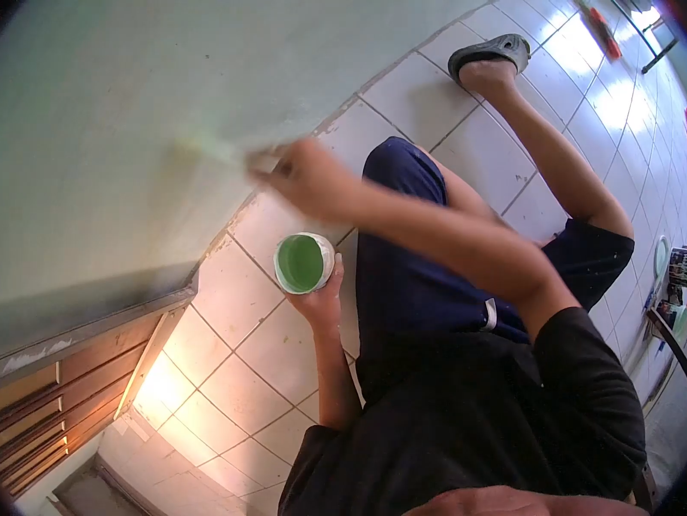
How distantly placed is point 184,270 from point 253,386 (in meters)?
0.34

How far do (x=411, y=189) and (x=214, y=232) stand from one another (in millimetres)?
430

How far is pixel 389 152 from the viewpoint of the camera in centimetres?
40.1

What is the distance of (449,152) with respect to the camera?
1.723ft

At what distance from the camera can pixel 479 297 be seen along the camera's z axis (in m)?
0.41

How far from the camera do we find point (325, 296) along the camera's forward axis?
0.43m

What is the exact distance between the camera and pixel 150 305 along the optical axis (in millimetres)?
441

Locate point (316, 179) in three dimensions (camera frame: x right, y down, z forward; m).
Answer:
(-0.024, -0.070, 0.230)

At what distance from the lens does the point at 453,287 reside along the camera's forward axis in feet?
1.33

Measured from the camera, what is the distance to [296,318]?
58.8 centimetres

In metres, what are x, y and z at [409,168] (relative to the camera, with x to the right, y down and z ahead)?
(0.103, -0.139, 0.388)

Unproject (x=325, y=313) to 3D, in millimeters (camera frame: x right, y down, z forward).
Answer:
(-29, 92, 434)

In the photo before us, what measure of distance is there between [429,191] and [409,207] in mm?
181

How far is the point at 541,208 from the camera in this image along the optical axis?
1.659 ft

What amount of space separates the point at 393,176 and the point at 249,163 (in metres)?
0.22

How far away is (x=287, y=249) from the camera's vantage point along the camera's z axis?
0.43 m
